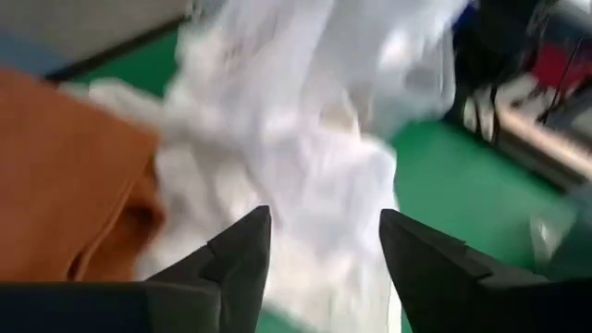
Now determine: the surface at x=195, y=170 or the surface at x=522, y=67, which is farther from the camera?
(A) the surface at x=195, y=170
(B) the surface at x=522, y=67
B
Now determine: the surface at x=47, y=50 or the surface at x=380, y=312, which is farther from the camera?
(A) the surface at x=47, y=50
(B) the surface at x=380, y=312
A
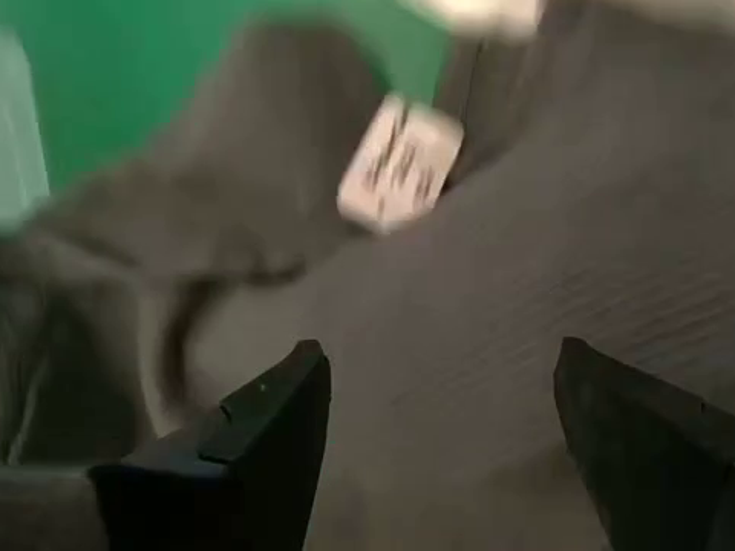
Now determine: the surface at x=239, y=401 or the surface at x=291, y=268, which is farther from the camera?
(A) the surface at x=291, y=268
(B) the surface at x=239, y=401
A
